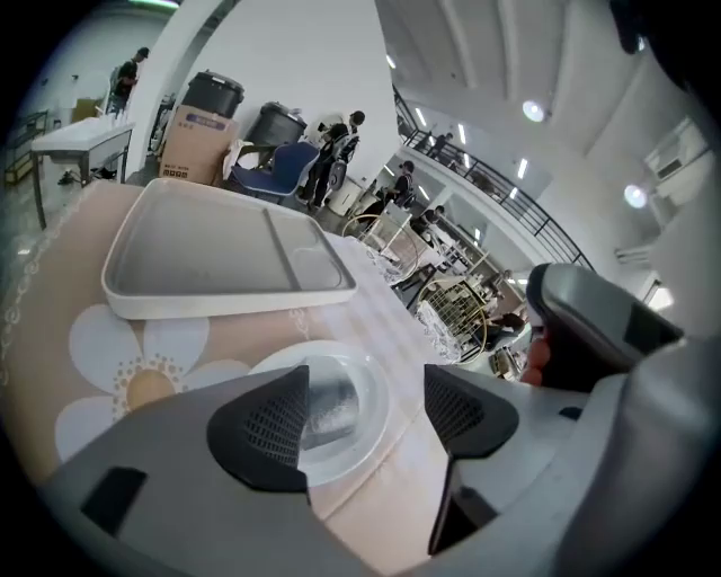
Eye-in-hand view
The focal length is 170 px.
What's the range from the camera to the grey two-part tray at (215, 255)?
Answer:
~155 mm
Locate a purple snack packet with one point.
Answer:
Can't see any purple snack packet
